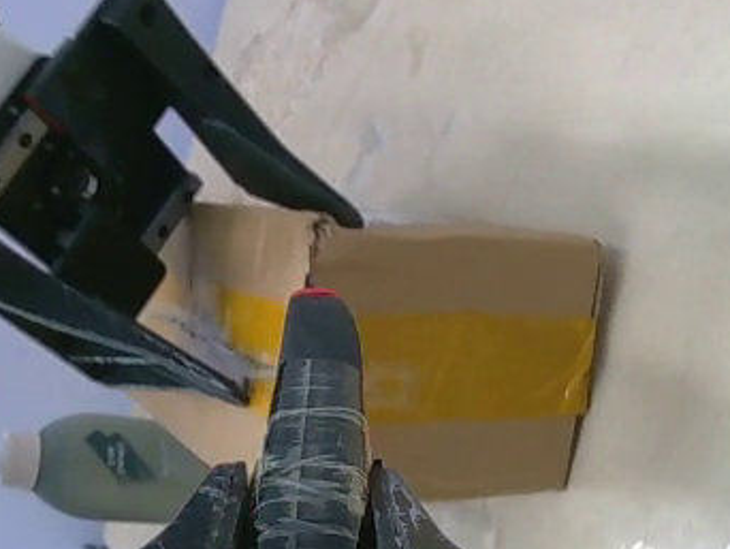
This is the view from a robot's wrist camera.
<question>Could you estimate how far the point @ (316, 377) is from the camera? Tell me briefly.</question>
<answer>About 15.4 cm from the camera.</answer>
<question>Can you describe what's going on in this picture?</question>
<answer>A dark robotic gripper reaches over a cardboard box resting on a pale surface, with another dark finger wrapped in thin strands in the foreground. The box is sealed with yellowish tape, and a greenish bottle with a pale cap lies at the lower left.</answer>
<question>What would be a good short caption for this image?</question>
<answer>Robot gripper at a taped cardboard box</answer>
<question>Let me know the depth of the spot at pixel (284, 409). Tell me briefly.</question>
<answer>Around 14.4 cm.</answer>
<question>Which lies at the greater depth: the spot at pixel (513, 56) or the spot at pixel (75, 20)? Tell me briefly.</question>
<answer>The spot at pixel (75, 20), by depth.</answer>
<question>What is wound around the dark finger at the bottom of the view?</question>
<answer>Thin, pale strands are wrapped around it in several loops.</answer>
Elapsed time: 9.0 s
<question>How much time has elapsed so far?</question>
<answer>The elapsed time is 9.0 s.</answer>
